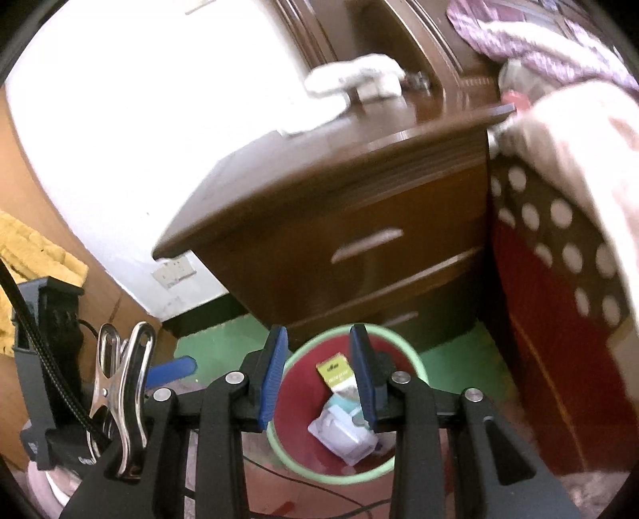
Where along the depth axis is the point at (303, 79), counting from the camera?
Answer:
45.4 cm
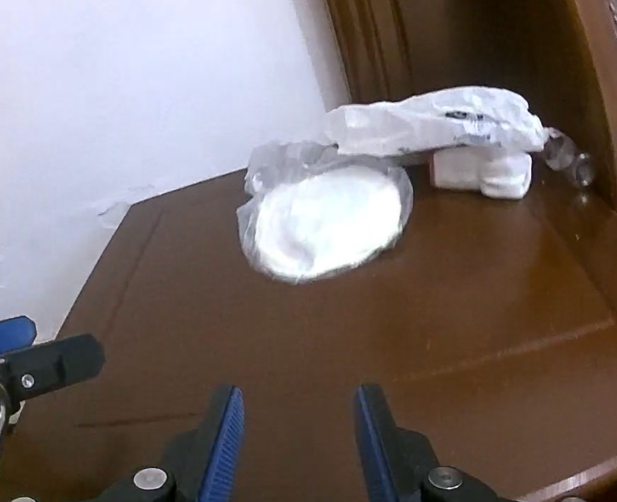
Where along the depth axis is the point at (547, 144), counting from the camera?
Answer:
32.6 cm
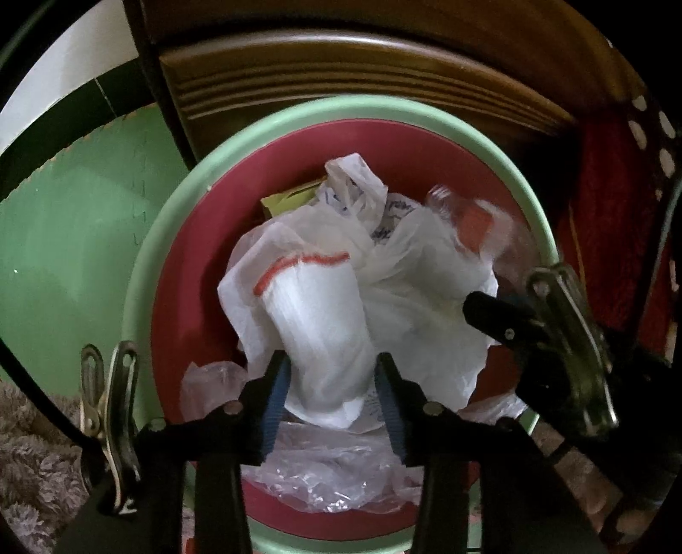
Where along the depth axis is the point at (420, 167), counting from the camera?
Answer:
14.4 cm
